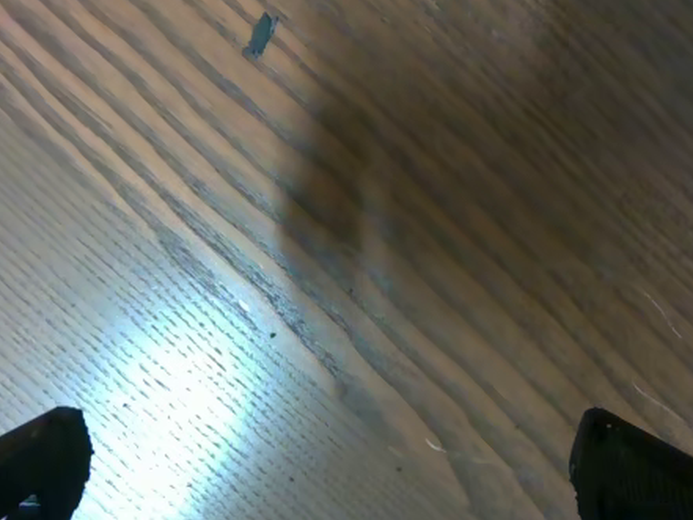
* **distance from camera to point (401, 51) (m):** 0.163
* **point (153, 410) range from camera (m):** 0.180
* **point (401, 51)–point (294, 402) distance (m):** 0.124
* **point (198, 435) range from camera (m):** 0.181
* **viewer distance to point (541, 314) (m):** 0.176
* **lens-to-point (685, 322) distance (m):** 0.176
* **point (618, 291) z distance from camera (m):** 0.175
